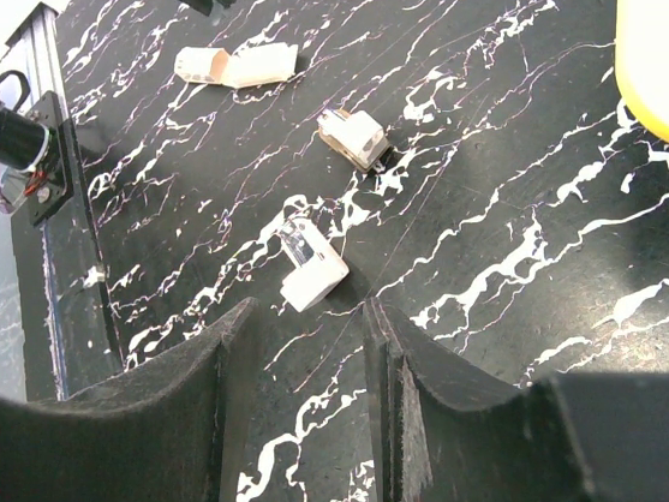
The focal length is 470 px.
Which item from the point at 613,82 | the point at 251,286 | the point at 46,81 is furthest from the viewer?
the point at 46,81

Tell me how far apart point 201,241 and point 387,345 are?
316mm

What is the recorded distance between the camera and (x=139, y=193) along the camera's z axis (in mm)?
461

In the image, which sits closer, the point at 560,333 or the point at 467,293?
the point at 560,333

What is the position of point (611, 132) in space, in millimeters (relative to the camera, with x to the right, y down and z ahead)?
(153, -65, 257)

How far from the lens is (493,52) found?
31.0cm

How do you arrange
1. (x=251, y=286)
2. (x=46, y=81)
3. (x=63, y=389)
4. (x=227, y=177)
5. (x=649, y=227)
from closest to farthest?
(x=649, y=227)
(x=251, y=286)
(x=227, y=177)
(x=63, y=389)
(x=46, y=81)

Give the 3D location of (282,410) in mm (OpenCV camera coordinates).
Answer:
(-34, 105, 311)

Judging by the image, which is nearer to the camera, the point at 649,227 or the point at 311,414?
the point at 649,227

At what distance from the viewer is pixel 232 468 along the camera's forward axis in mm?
114

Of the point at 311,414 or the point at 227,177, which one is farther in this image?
the point at 227,177

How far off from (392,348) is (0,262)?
0.625 meters

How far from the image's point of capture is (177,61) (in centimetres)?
45.9

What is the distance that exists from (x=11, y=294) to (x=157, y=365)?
55.5cm

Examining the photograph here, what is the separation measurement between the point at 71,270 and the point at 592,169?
1.568 feet

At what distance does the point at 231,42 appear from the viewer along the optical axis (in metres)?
0.458

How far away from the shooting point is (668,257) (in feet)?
0.746

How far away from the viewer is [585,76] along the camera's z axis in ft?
0.899

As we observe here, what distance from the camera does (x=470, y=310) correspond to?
268mm

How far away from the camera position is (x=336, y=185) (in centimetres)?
34.3

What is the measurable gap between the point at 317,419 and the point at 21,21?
802 mm

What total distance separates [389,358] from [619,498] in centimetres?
7.8

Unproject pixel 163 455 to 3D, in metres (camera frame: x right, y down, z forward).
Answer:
(-0.024, 0.029, 0.065)
